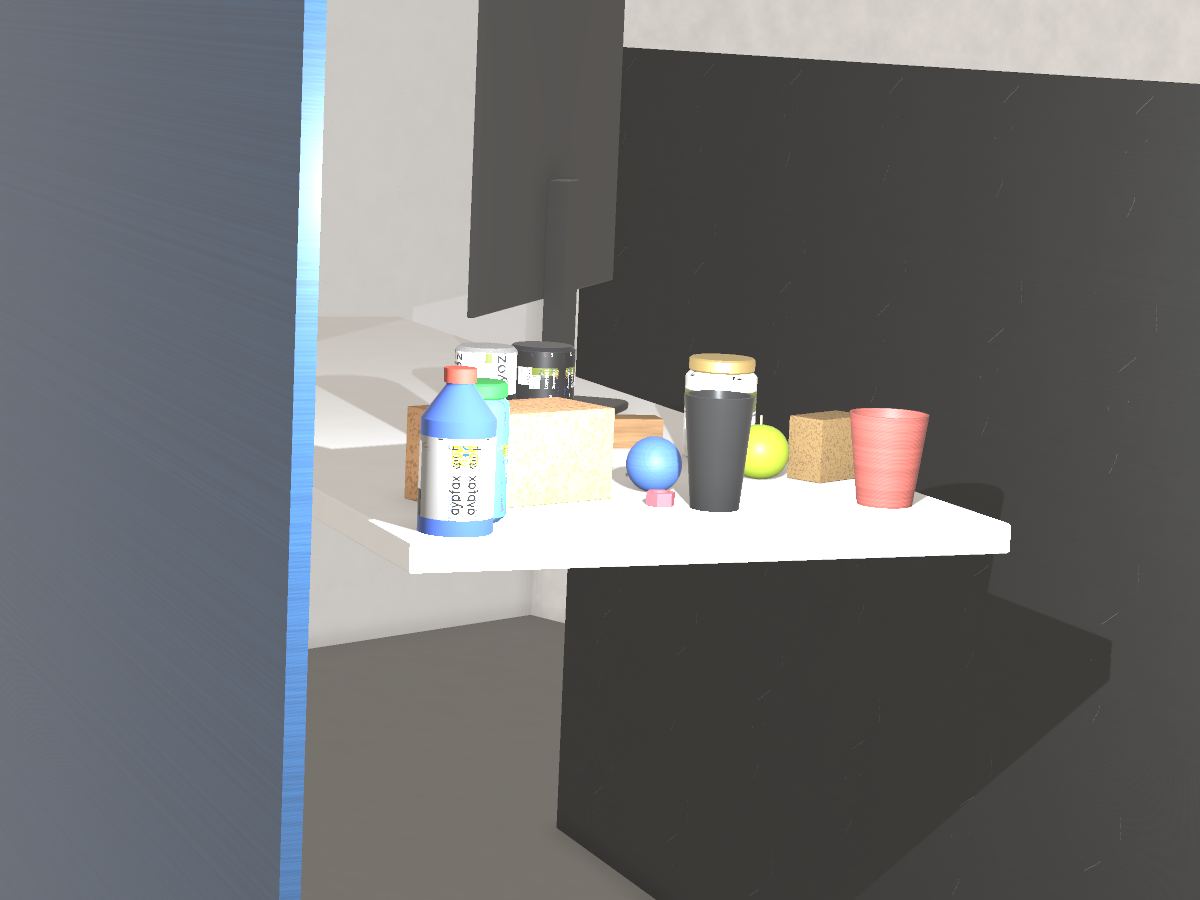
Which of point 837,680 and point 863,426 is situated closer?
point 863,426

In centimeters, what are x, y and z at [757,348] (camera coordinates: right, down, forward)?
(21.9, -14.1, 409.6)

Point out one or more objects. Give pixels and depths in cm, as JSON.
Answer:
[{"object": "box", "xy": [820, 447], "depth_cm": 307.0}, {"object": "bottle", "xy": [457, 460], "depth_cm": 265.5}]

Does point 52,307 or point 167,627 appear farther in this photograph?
point 52,307

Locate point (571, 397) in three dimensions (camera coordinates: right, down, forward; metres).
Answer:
(-0.032, -0.058, 3.265)

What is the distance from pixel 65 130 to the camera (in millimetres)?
3387

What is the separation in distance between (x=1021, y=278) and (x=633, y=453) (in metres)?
0.699

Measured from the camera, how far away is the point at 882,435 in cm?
291.3

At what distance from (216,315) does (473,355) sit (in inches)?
15.11

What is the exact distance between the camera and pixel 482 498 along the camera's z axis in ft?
8.763

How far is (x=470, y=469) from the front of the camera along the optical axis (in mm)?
2659

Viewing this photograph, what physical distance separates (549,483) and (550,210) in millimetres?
681

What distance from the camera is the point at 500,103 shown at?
3.264 m

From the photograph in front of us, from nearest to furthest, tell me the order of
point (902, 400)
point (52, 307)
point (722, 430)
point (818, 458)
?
point (722, 430) → point (818, 458) → point (52, 307) → point (902, 400)

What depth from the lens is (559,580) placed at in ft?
21.205

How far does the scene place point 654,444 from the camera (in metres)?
2.947

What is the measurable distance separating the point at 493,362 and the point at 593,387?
70.7 cm

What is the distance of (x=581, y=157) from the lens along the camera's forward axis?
3600mm
